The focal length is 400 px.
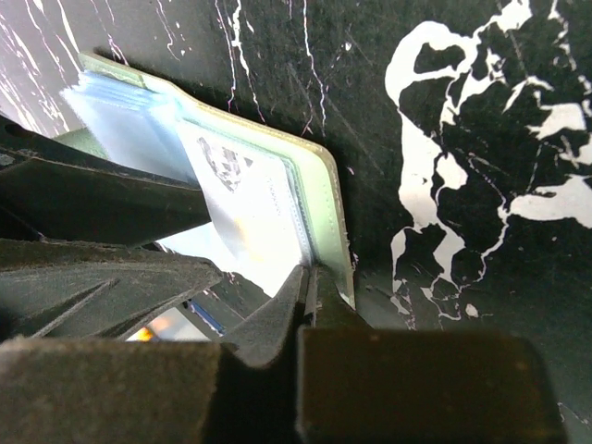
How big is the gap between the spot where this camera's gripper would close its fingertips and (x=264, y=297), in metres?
0.082

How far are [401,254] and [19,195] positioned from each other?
0.143 meters

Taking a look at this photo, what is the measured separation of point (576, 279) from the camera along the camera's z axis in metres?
0.078

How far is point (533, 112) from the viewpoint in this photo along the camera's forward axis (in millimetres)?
67

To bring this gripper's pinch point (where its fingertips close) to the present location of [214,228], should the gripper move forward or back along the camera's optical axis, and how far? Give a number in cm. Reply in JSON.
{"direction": "forward", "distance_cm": 4.8}

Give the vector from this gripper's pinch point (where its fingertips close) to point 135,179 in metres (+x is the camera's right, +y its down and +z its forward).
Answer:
(-0.070, -0.036, 0.019)

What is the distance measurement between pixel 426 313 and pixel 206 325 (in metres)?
0.287

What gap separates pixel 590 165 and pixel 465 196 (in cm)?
2.6

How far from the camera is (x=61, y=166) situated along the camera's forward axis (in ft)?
0.519

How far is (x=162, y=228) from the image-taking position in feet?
0.597

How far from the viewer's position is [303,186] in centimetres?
12.5

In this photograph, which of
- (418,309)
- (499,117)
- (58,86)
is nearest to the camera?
(499,117)

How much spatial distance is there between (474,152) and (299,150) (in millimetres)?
51

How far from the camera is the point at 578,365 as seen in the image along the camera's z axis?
90 millimetres

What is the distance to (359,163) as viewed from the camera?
10.6cm

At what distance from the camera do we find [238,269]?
200mm

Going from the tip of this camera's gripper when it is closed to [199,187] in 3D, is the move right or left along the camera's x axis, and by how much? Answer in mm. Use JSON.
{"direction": "left", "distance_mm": 47}

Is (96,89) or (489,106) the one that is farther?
(96,89)

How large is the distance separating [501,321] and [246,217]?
0.097 metres

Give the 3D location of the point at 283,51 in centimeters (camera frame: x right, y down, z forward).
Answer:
(-0.3, -4.4, 10.4)

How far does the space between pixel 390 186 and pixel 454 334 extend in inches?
2.87

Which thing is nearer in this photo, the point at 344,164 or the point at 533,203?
the point at 533,203

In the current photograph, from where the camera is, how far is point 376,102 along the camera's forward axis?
0.091m

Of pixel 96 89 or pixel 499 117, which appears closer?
pixel 499 117

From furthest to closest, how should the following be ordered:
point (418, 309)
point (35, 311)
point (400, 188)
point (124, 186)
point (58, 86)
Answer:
point (58, 86) → point (124, 186) → point (35, 311) → point (418, 309) → point (400, 188)

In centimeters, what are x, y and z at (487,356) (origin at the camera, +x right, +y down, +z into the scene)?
(1.6, 1.1, 3.1)

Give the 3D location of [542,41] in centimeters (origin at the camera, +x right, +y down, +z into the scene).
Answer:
(3.9, -2.9, 6.0)
